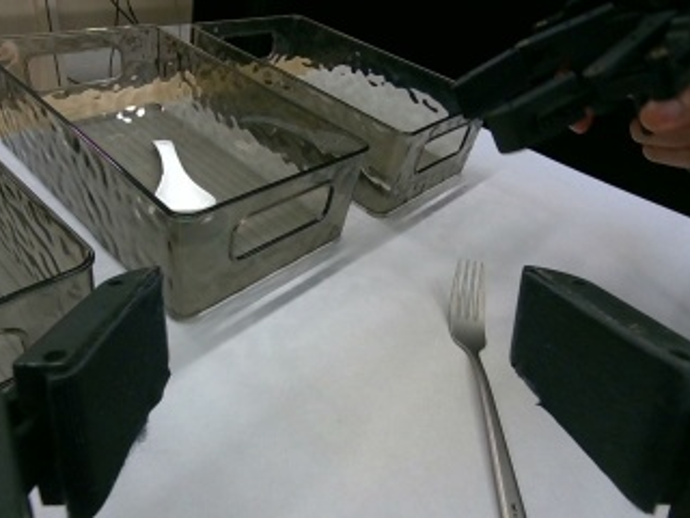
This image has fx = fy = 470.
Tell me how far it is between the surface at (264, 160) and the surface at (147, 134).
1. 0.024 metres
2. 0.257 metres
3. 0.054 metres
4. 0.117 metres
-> 4.
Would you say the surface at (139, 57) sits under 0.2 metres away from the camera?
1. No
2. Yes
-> 1.
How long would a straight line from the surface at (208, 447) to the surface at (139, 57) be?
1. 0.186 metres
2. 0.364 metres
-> 2.
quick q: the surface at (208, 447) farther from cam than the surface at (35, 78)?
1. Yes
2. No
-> 2.
